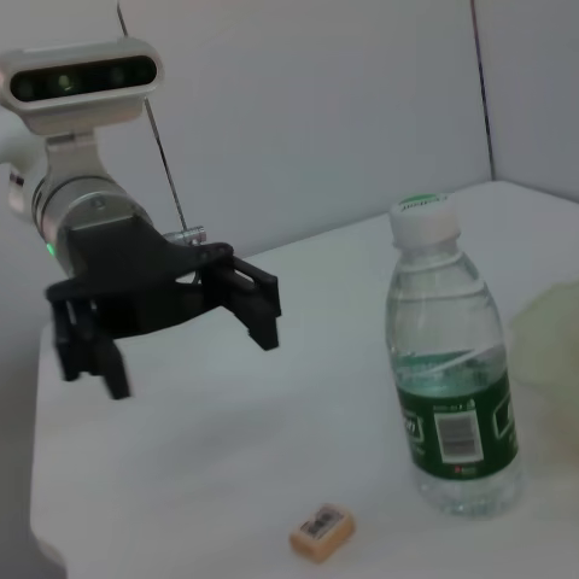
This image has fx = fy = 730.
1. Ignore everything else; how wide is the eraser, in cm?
Approx. 2.2 cm.
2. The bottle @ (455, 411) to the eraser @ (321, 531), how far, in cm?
Approx. 10.1 cm.
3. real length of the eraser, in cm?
Approx. 3.5 cm.
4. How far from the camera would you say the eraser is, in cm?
Approx. 40.5 cm.
